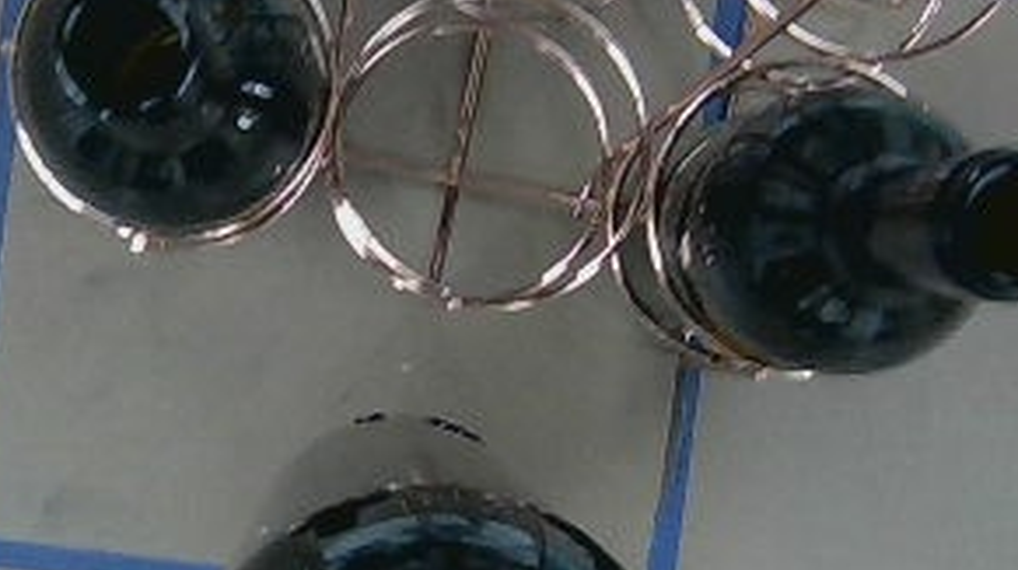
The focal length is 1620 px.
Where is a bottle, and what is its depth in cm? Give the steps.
Location: (830, 229)
Endpoints: (821, 93), (918, 352)
Size in pixels = sqrt((918 - 821)^2 + (352 - 93)^2) = 277 px
Real size: about 6.6 cm
Depth = focal length * real size / size in pixels = 1620 * 6.6 / 277 = 38.6 cm
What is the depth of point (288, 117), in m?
0.38
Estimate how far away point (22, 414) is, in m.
0.54
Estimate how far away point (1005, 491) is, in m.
0.55
